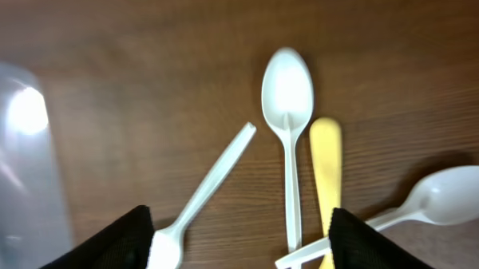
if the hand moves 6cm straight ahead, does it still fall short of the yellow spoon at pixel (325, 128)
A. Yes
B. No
A. Yes
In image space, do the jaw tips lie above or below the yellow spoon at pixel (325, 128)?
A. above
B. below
B. below
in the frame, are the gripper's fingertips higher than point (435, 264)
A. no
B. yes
B. yes
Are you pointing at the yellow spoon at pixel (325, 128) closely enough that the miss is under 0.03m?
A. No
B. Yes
A. No
